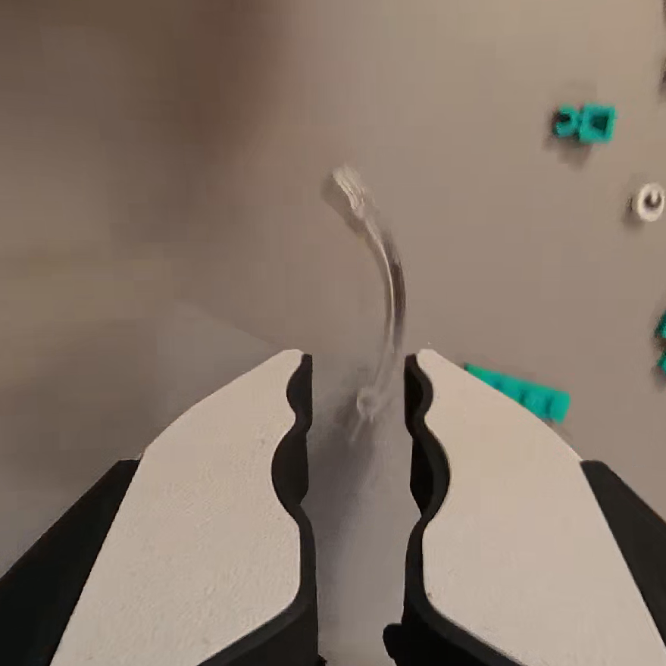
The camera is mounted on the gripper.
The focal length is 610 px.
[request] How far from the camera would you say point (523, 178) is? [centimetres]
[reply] 15.5 centimetres
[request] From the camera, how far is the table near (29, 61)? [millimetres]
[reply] 134 millimetres
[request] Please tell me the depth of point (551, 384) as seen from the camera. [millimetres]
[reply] 166 millimetres
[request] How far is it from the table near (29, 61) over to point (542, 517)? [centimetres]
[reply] 13.2 centimetres
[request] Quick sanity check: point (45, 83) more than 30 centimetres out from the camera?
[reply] No
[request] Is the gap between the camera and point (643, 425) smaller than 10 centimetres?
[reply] No
